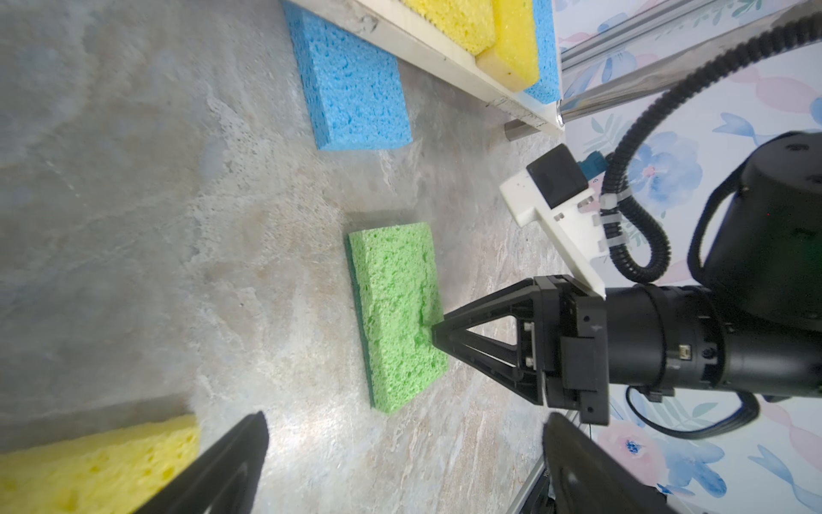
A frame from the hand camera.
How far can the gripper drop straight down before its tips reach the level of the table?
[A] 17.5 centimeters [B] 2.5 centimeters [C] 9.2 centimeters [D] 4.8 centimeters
[C] 9.2 centimeters
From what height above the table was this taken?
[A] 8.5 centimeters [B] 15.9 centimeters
[B] 15.9 centimeters
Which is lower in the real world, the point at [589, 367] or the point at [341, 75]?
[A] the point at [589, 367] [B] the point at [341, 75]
[B] the point at [341, 75]
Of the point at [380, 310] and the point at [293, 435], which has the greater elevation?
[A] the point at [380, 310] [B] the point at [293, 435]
[A] the point at [380, 310]
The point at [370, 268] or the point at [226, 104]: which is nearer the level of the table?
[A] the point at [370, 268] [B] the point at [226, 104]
[B] the point at [226, 104]
